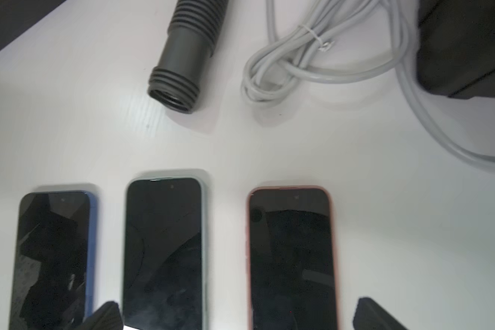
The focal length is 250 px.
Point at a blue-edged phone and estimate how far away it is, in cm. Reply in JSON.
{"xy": [53, 277], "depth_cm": 22.3}
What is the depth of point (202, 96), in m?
0.255
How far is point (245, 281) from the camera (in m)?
0.220
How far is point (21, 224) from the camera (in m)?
0.233
